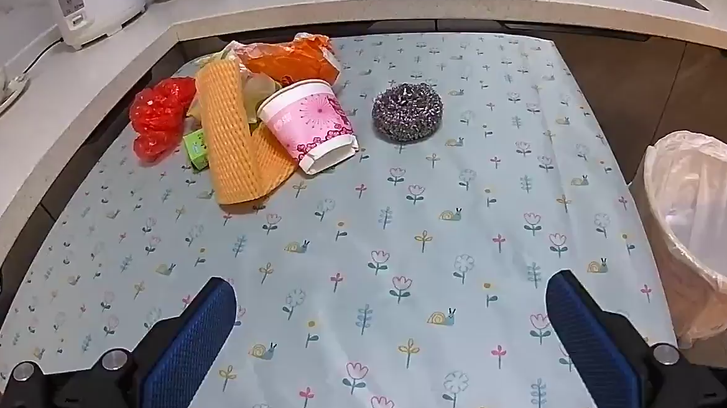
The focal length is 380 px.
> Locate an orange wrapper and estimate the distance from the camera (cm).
[294, 60], 38.5cm
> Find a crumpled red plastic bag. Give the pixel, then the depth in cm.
[160, 119], 42.3cm
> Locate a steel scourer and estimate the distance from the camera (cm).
[407, 111], 39.3cm
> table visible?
Yep.
